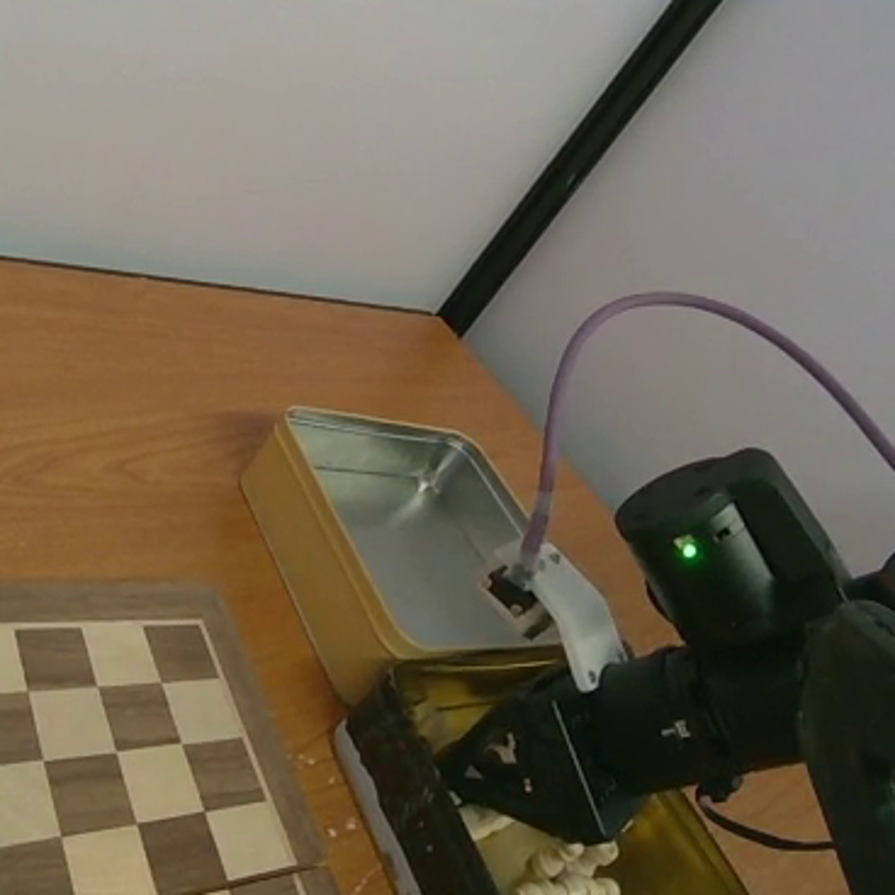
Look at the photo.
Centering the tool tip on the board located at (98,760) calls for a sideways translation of 10.1 centimeters to the left.
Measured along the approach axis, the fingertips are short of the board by 19.2 centimeters.
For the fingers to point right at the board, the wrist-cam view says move down.
